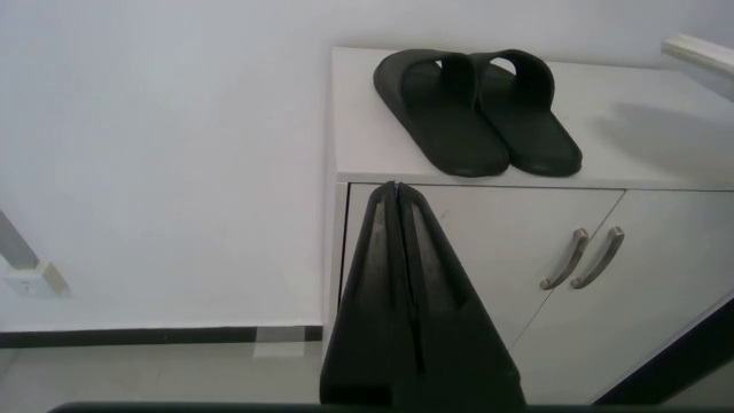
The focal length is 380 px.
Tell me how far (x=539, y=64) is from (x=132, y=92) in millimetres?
535

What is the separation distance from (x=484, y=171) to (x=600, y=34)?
1.410 ft

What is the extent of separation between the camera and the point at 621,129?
15.02 inches

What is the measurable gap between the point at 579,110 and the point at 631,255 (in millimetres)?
170

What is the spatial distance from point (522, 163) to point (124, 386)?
3.308ft

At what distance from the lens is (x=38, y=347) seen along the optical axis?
2.957ft

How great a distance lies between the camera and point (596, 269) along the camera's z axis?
40.2 cm

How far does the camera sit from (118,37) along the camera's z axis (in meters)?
0.488

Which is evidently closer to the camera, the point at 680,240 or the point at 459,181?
the point at 459,181

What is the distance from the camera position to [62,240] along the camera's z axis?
2.289 ft

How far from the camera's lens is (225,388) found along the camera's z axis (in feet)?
2.955

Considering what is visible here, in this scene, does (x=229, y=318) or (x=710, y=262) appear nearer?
(x=710, y=262)

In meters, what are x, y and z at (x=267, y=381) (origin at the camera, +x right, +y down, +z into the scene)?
(-0.239, 0.423, 0.923)

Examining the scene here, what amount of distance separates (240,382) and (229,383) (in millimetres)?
24

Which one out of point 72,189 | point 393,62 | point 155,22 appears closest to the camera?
point 393,62

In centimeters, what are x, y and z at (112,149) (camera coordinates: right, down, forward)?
(-39.8, -9.7, 58.9)

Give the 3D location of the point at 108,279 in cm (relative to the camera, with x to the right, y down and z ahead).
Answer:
(-53.8, 14.4, 78.1)

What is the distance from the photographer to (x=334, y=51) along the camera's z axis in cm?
48.4

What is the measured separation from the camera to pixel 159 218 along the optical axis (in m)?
0.685

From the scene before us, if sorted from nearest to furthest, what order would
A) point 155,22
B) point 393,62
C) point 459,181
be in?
point 459,181 → point 393,62 → point 155,22

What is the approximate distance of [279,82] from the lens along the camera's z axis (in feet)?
1.787

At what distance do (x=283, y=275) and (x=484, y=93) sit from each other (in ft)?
1.960
